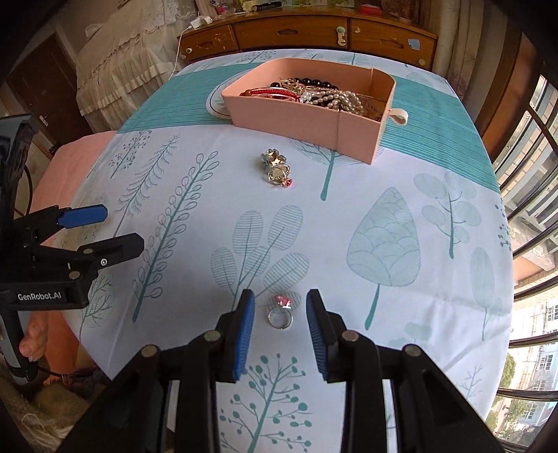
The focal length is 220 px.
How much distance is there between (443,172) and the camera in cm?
16.4

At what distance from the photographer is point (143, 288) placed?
16.4 cm

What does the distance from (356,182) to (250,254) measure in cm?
10.8

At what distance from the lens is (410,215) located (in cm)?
15.3

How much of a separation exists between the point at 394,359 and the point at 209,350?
0.231 ft

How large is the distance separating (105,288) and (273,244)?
0.192 meters

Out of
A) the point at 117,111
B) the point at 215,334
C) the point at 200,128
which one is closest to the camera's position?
the point at 215,334

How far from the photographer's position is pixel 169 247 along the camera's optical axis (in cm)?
17.5

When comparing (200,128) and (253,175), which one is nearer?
(253,175)

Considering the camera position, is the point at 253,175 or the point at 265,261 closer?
the point at 265,261

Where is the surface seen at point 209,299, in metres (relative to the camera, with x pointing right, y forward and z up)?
(-0.053, 0.151, -0.045)

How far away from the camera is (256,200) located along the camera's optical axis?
0.179 m

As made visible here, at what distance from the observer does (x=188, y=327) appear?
145 millimetres

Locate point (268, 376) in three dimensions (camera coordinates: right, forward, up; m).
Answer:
(-0.008, 0.124, -0.093)

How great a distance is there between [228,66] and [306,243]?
0.445 metres

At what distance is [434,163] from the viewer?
0.555ft

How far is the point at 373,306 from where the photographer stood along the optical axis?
0.132m
